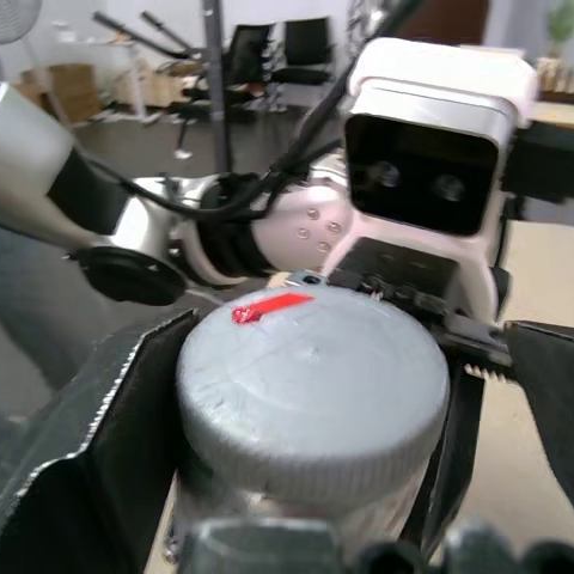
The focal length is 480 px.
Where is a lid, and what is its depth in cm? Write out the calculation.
Pixel: (315, 403)
Opposite edges: (178, 394), (447, 394)
Apparent size = 447 - 178 = 269 px
Actual size ≈ 4.5 cm
Distance = focal length × actual size / apparent size = 480 × 4.5 / 269 = 8.0 cm
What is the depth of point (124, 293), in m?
0.30
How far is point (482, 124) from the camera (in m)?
0.11
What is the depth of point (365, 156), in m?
0.13
